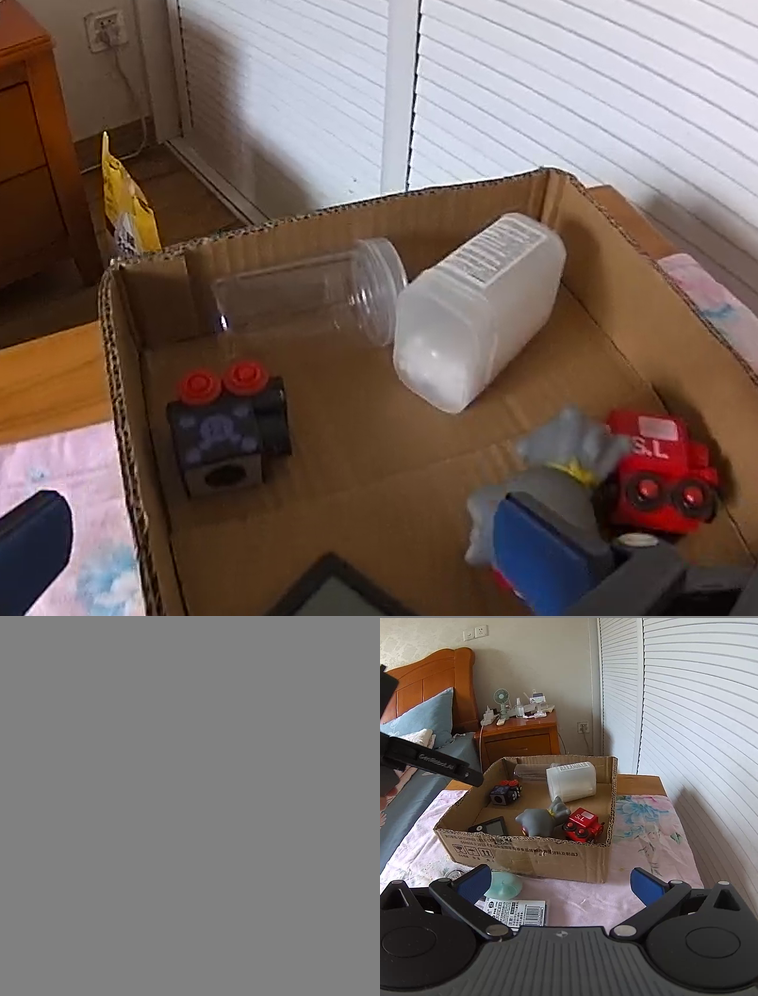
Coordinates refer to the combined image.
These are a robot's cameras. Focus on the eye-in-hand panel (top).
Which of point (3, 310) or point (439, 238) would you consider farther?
point (3, 310)

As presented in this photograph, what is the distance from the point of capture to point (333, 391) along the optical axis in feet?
1.108

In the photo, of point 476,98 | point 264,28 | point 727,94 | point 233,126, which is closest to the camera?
point 727,94

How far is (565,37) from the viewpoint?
1.911ft

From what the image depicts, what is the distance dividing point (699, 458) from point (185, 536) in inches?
8.76

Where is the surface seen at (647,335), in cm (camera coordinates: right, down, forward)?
(13.6, 1.3, 33.8)

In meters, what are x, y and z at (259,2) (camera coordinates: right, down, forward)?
(-0.178, -0.490, 1.036)

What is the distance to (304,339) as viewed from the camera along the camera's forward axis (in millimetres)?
358

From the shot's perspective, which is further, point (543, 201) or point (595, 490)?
point (543, 201)

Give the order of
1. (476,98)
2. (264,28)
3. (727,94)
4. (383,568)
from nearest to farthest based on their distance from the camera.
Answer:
(383,568)
(727,94)
(476,98)
(264,28)

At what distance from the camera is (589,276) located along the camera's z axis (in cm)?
37.6

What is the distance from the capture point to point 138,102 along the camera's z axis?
145.6cm

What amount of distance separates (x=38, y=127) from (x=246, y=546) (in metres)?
0.890

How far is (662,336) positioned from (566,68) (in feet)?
1.177

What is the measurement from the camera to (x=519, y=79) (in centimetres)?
65.2

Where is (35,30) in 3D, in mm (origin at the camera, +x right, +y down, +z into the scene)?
(-481, -409, 869)

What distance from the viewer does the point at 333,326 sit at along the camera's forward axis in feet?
1.173

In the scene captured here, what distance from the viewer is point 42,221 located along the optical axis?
104.8 centimetres

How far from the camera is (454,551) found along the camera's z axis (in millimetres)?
276

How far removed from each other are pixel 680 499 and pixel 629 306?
114 mm

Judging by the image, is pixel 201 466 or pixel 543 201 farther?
pixel 543 201

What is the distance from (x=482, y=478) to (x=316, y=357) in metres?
0.105

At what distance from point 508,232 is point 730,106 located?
286 mm
